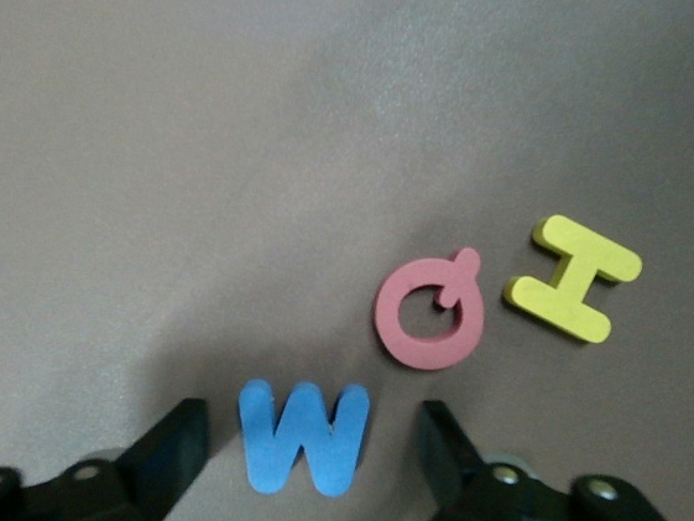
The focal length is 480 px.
- If the pink q-like letter at x=454, y=276 should be pushed toward the yellow h-like letter at x=591, y=255, do the fingers go on its left or right side in the camera image? Answer in JSON.
- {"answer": "left"}
- Exchanging the pink q-like letter at x=454, y=276 with the yellow h-like letter at x=591, y=255, does the yellow h-like letter at x=591, y=255 travel toward the image's left or right side? Answer in JSON.
- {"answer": "left"}
